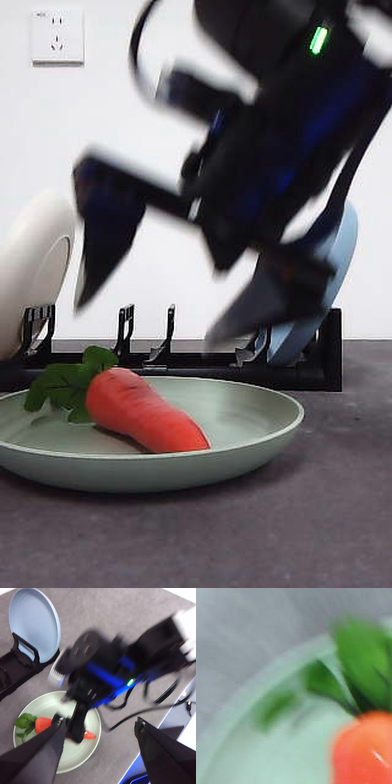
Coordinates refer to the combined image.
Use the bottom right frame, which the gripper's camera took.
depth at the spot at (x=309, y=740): 0.22 m.
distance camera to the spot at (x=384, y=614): 0.24 m.
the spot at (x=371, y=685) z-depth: 0.19 m.
